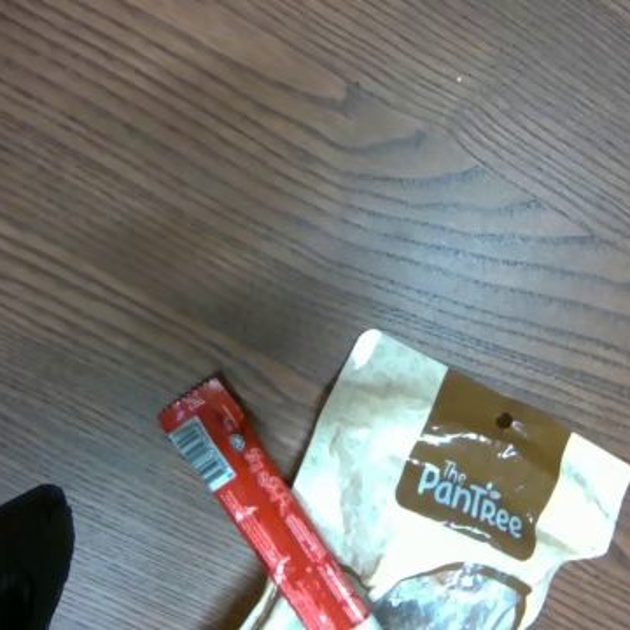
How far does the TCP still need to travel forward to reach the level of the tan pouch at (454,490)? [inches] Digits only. 4.8
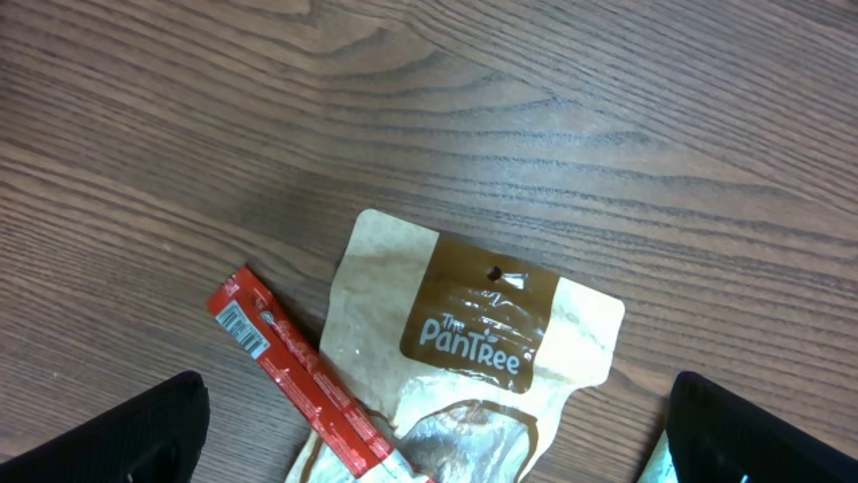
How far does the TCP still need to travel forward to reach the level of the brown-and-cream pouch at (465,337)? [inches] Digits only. 4.2
